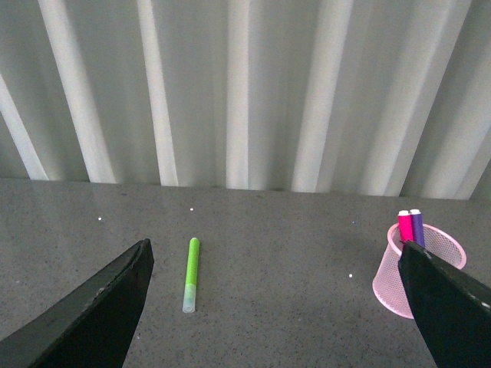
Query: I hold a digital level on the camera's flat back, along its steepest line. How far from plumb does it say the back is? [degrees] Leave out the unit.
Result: 30
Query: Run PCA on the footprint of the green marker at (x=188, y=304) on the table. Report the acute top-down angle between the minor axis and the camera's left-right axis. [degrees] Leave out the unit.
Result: 6
